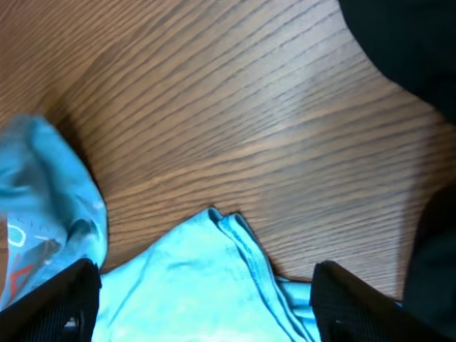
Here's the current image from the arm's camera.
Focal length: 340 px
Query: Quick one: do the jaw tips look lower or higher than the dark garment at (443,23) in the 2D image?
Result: Lower
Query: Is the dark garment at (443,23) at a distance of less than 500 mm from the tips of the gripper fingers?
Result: Yes
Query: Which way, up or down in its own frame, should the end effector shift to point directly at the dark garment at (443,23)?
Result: Up
